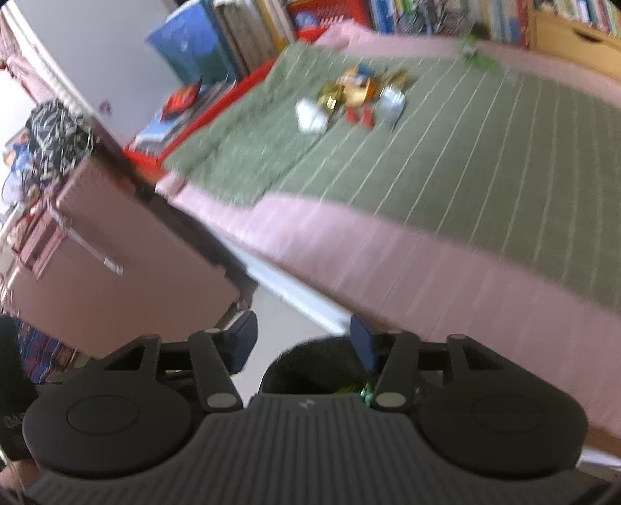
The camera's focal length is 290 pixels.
the depth at pixel 260,242? (Unit: cm)

roughly 29.9 cm

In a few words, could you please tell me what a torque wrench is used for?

Tightening bolts to a set torque.

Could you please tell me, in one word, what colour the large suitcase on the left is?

Pink

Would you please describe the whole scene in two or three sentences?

This looks like a bedroom, with a striped green cover spread over pink bedding and a small pile of shiny, crumpled items on top. Books line the far side of the bed, some of them in a red container, and a suitcase stands on the left. Black gripper parts fill the bottom of the view, with a dark bin just beyond them.

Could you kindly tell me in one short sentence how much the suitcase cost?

I'm afraid I can't tell its price from the photo.

